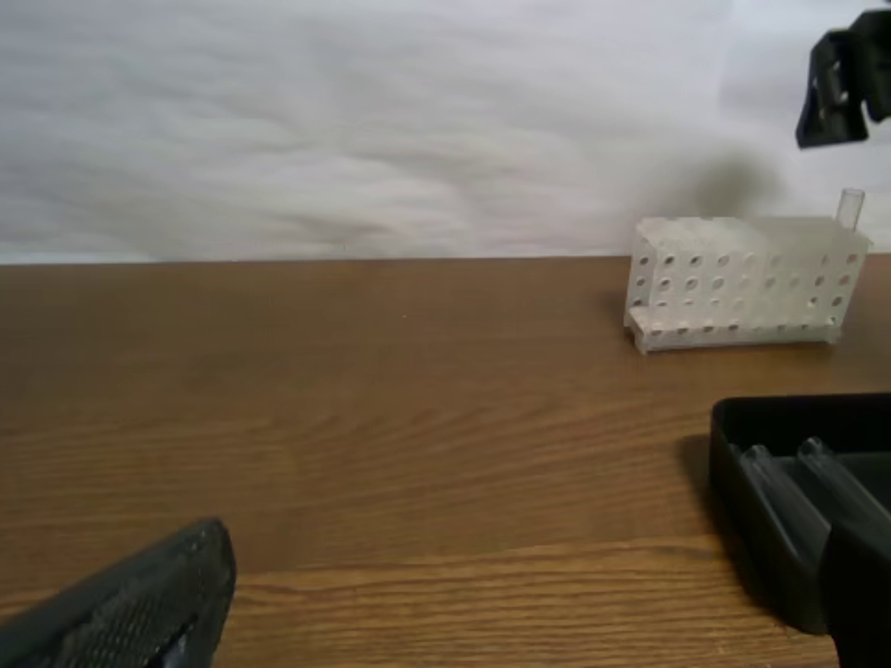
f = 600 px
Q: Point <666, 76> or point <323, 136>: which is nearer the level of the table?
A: point <323, 136>
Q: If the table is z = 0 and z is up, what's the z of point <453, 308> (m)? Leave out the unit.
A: 0.000
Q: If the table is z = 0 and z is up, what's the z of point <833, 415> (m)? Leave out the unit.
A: 0.033
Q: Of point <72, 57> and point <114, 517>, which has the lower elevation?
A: point <114, 517>
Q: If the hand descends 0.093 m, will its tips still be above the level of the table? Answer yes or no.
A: Yes
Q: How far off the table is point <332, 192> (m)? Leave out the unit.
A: 0.070
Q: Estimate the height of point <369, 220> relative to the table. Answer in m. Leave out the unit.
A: 0.041
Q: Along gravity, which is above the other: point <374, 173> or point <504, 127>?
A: point <504, 127>
